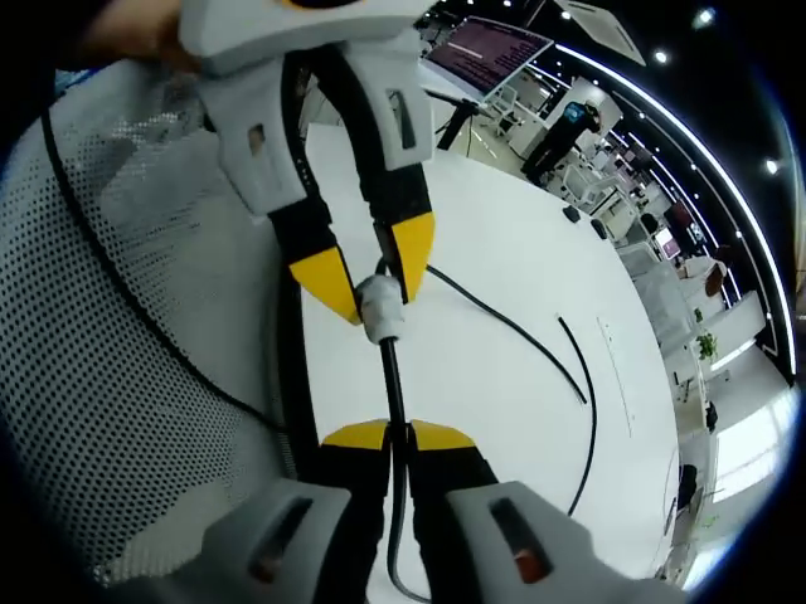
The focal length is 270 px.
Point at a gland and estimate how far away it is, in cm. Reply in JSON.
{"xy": [379, 307], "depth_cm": 11.3}
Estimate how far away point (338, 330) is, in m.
0.24
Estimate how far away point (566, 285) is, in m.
0.47
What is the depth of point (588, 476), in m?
0.27
